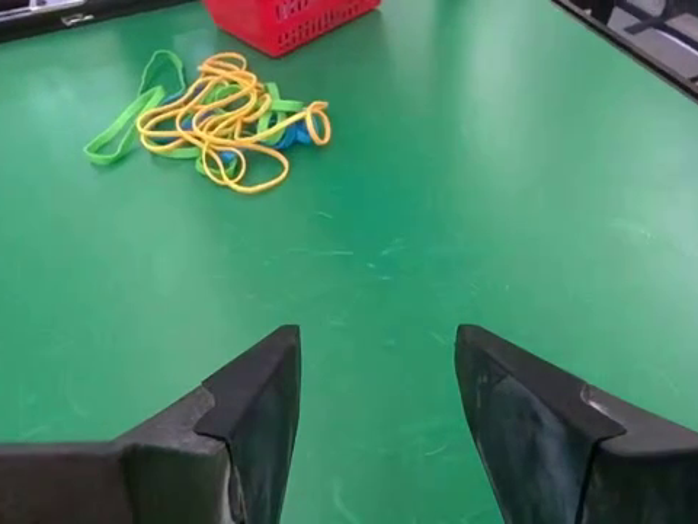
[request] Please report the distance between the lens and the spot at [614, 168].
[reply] About 0.290 m.
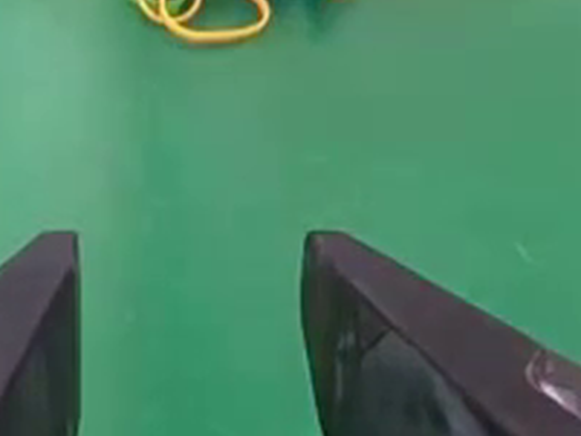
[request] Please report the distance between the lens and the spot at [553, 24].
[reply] About 0.358 m.
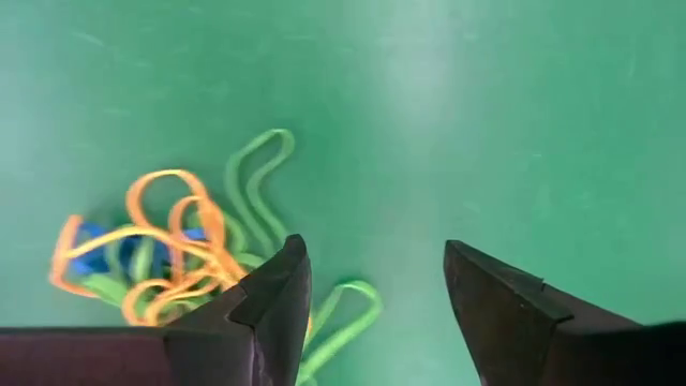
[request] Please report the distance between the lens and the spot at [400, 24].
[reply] About 0.164 m.
